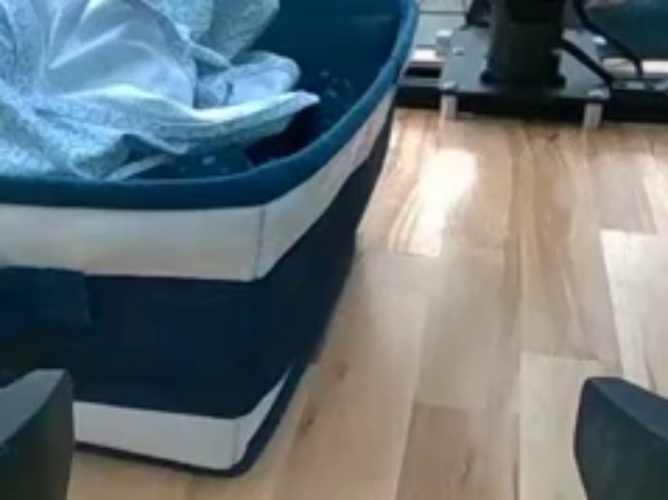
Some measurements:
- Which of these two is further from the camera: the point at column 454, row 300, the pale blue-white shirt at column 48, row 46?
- the point at column 454, row 300
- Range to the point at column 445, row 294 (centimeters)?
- 47.8 centimeters
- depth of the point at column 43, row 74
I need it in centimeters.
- 36.4 centimeters
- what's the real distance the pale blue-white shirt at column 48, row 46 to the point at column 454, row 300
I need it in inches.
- 9.2 inches
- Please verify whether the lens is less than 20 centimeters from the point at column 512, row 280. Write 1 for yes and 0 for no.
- 0
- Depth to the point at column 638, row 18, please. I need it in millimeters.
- 800 millimeters
